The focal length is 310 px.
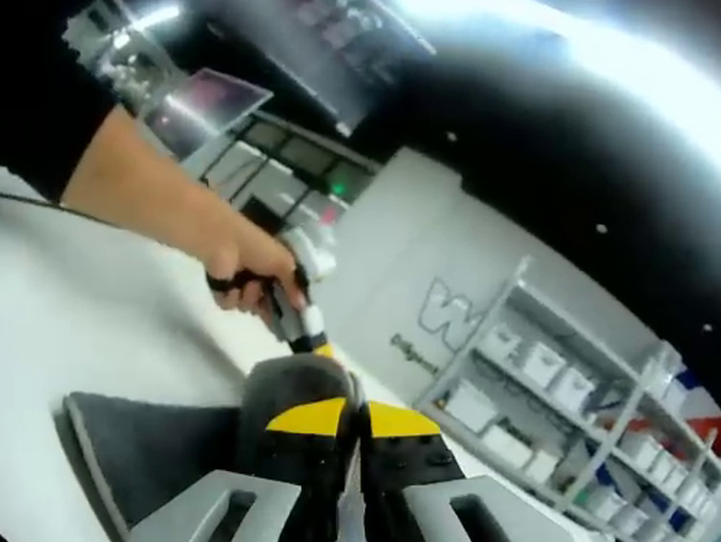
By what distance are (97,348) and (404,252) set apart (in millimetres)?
2768

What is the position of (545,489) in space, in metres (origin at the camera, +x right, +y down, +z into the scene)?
(1.407, 1.639, 1.551)

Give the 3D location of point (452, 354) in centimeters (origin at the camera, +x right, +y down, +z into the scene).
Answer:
(82.3, 74.4, 259.2)

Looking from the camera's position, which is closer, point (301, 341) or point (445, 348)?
point (301, 341)

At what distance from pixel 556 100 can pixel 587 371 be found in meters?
2.318

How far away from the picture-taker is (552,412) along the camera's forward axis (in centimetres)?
217.6

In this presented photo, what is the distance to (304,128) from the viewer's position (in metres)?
4.246

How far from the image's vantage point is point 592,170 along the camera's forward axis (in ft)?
5.856

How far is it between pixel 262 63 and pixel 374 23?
284mm

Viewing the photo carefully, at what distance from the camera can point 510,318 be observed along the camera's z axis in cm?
252.3

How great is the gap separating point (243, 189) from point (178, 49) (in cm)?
291.2

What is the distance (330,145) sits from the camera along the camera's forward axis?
4.037 meters

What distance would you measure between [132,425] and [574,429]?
3.187m

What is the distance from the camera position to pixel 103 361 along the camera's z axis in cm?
17.4

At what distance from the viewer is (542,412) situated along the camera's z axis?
221.8cm

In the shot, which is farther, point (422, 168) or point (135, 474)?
point (422, 168)

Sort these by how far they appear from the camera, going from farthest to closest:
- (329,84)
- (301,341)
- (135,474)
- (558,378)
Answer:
(558,378)
(329,84)
(301,341)
(135,474)

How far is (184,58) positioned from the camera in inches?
142.66

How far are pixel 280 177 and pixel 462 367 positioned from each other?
3434 mm

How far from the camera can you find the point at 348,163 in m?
4.022

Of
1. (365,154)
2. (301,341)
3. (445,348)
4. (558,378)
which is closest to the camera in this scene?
(301,341)

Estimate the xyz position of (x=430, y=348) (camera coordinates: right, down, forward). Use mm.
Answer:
(632, 694, 2648)

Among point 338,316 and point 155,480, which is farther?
point 338,316
